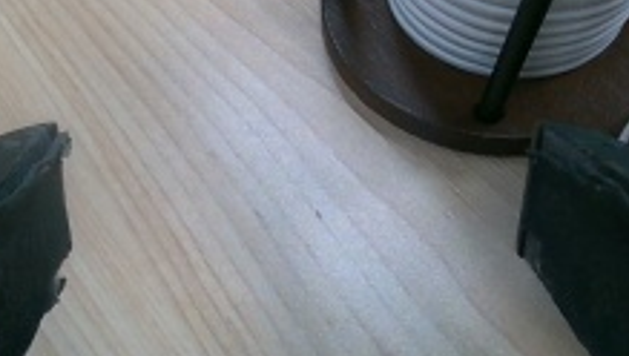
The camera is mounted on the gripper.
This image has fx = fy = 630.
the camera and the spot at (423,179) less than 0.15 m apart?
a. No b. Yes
a
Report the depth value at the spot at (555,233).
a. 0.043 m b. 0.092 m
b
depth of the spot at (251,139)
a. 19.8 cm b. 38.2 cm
a
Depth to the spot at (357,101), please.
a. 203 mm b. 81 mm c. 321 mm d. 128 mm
a
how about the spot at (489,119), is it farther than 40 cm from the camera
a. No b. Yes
a
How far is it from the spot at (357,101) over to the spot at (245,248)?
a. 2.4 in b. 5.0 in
a
